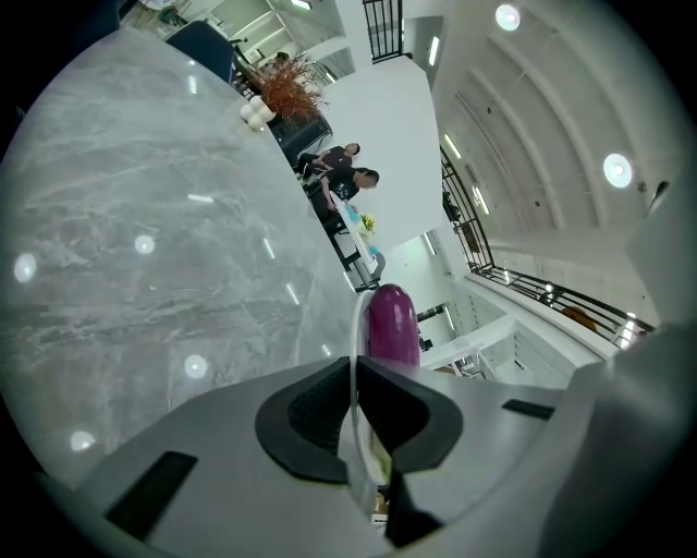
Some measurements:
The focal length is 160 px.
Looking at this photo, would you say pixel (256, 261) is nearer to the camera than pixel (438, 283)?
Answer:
Yes.
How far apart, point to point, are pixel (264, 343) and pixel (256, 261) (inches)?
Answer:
4.6 in.
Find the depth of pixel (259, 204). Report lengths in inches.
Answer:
11.1 in.
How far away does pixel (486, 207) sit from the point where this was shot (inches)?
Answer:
210.2 in.
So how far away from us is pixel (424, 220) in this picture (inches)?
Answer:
113.8 in.
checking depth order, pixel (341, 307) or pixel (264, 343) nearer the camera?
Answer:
Pixel (264, 343).
